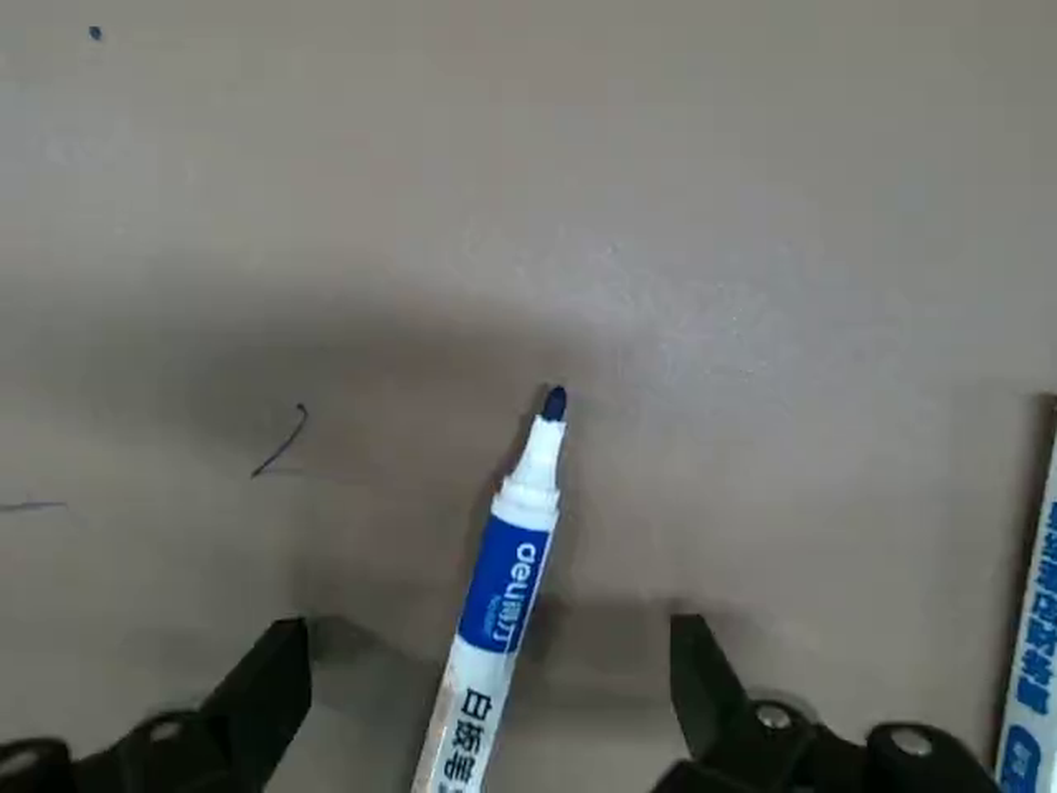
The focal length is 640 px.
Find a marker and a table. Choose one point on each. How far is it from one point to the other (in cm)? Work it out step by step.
Marker: pixel (504, 595), depth ≈ 13.5 cm
Table: pixel (744, 197), depth ≈ 14.3 cm
Difference in the image plane ≈ 10.2 cm
Depth difference = 14.3 − 13.5 = 0.8 cm
Distance = √(difference in the image plane² + depth difference²) = √(10.2² + 0.8²) = 10.2 cm
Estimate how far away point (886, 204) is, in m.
0.143
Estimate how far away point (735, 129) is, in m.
0.142
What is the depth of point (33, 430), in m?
0.143
